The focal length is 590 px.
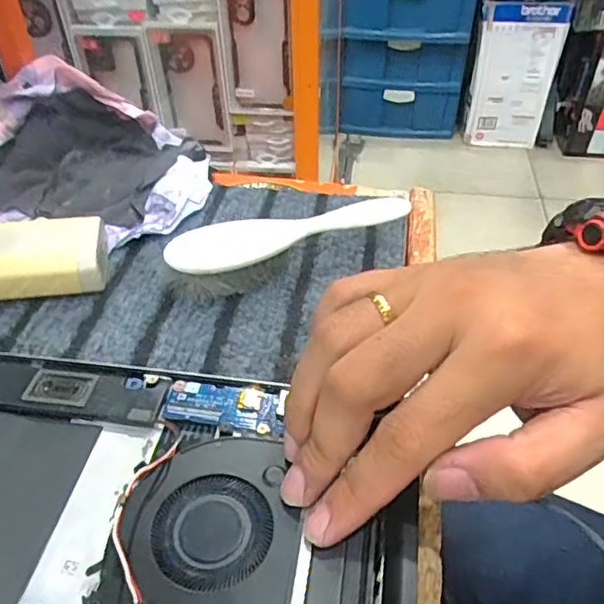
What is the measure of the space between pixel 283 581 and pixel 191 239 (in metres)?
0.188

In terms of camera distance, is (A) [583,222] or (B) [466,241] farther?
(B) [466,241]

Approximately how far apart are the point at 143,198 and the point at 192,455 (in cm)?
19.9

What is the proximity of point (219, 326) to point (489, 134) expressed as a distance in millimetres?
2000

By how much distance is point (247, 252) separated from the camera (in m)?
0.319

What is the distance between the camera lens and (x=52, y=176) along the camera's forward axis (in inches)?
15.53

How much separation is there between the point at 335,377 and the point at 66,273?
0.182 metres

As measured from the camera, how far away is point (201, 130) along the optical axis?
3.011 feet

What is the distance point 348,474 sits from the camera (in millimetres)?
199

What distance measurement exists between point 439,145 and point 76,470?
6.800ft

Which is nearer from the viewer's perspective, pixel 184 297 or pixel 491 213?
pixel 184 297

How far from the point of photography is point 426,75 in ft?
6.515

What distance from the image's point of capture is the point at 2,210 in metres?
0.370

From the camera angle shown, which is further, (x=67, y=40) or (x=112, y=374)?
(x=67, y=40)

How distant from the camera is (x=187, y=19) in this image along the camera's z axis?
0.794m

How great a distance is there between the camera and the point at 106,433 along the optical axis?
0.810 feet

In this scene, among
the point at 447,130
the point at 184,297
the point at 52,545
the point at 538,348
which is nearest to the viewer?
the point at 538,348

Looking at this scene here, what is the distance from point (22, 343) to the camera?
30.0 centimetres

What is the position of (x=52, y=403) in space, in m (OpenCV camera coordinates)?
(-0.108, 0.044, 0.252)

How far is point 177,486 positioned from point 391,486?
0.275 feet

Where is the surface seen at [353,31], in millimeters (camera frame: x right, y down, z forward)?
(160, -845, 1826)

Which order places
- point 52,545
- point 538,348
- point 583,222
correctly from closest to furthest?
point 538,348 → point 52,545 → point 583,222

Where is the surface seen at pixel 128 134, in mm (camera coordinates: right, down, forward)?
(-127, -123, 430)
